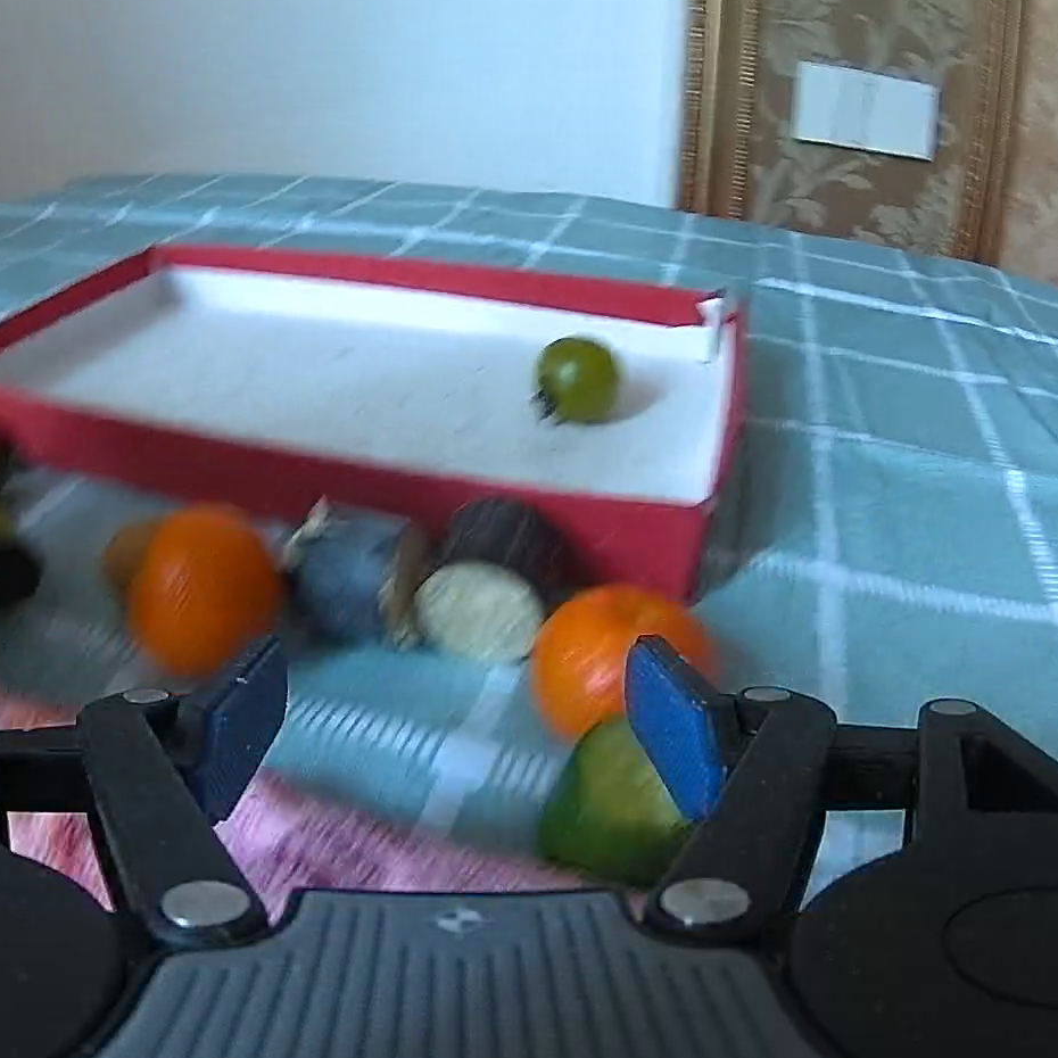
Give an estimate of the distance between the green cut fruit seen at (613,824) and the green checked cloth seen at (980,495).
about 23.9 centimetres
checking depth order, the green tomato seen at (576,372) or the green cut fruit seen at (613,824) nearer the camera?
the green cut fruit
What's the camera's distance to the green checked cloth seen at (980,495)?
about 29.5 centimetres
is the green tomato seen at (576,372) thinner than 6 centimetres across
yes
